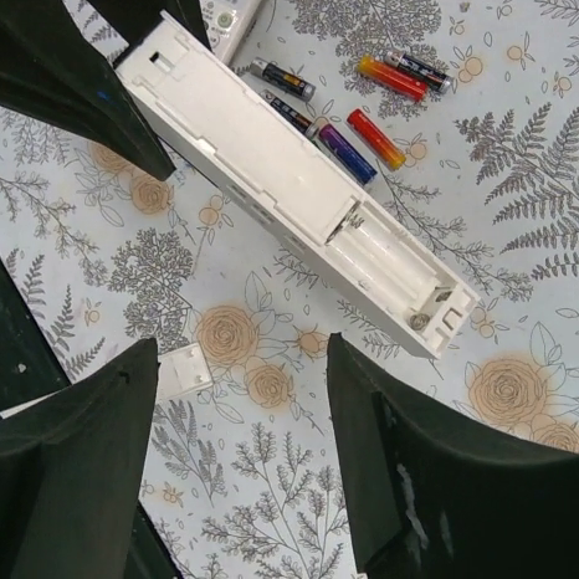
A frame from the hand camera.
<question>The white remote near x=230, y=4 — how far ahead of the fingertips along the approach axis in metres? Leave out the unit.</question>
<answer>0.236</answer>
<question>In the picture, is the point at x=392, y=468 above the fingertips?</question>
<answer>no</answer>
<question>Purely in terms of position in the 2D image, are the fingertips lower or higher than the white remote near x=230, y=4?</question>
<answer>lower</answer>
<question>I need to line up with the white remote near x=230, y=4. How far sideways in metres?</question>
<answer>0.009 left</answer>
